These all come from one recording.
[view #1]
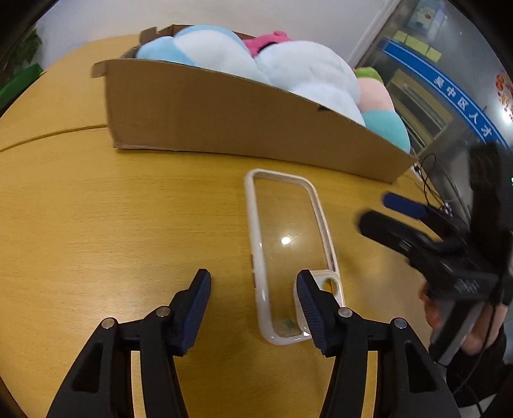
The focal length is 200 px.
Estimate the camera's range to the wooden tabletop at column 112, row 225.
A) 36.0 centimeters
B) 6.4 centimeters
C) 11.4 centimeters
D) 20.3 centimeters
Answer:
C
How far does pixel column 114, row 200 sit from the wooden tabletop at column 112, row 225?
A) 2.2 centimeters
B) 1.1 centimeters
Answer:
A
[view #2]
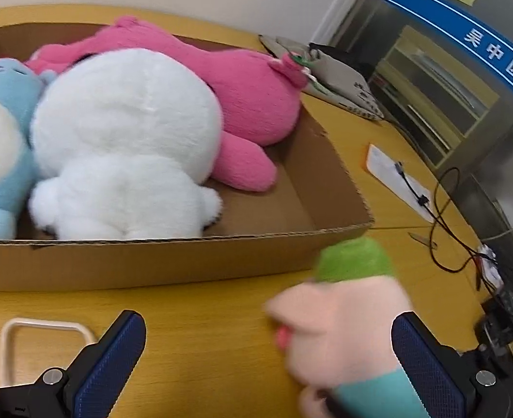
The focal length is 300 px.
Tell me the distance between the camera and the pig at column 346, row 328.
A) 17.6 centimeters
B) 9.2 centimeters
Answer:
A
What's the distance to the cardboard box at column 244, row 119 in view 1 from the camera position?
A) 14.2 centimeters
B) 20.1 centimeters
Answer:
A
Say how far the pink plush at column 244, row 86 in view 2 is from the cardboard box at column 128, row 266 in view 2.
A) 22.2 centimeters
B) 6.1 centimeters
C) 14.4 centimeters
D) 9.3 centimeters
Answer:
A
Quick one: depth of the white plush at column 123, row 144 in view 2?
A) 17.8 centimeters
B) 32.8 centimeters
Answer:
A
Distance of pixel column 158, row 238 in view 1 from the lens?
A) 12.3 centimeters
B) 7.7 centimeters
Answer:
A
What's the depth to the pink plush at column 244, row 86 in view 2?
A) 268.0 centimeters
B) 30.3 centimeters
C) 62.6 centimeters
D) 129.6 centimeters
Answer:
B
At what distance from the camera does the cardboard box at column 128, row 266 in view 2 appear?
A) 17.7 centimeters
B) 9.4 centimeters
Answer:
A
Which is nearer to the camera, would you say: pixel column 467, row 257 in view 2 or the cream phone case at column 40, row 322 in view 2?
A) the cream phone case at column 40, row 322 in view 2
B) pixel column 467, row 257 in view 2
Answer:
A
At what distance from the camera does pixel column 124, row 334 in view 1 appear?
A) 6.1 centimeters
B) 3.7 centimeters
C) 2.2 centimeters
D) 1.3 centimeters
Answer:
A
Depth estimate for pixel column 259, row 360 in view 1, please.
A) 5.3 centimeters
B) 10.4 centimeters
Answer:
B
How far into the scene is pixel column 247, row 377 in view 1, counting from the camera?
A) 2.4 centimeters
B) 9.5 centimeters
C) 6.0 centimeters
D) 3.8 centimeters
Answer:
B
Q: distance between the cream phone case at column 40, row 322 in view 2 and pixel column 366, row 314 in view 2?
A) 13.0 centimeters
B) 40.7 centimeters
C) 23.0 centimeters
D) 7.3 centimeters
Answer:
C
